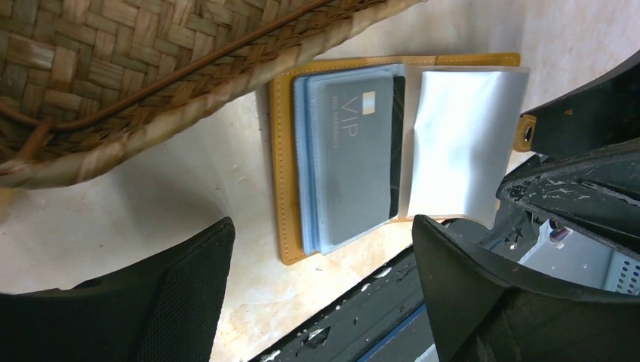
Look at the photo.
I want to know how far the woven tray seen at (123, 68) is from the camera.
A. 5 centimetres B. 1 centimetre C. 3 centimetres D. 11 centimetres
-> D. 11 centimetres
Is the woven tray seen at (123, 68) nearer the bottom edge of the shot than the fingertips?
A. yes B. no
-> B. no
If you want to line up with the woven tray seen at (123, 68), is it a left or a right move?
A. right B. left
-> B. left
